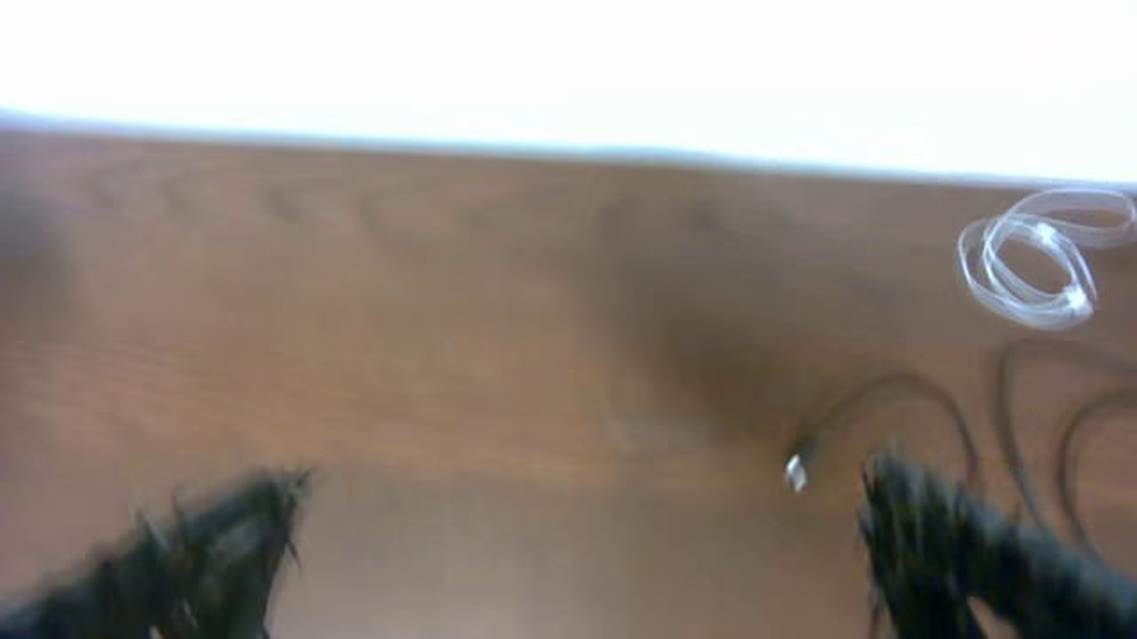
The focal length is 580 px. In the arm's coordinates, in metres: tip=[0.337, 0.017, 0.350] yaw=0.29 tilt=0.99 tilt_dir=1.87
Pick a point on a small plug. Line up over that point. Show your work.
Small plug: at (795, 471)
Where the gripper would land: below the picture
Error right in the picture ~ 0.180 m
Error up in the picture ~ 0.120 m
Picture right, in the arm's axes = (cos(yaw), sin(yaw)) = (cos(0.29), sin(0.29)) = (0.958, 0.286)
Picture up, in the arm's axes = (-sin(yaw), cos(yaw)) = (-0.286, 0.958)
Move = error right * picture right + error up * picture up = 0.180 * (0.958, 0.286) + 0.120 * (-0.286, 0.958) = (0.138, 0.166) m
Goal = tip + move = (0.337, 0.017) + (0.138, 0.166) = (0.475, 0.183) m
Length of the move = sqrt(0.138**2 + 0.166**2) = 0.216 m
Lined up before moving (within 0.02 m)? 0.216 >= 0.02, so no
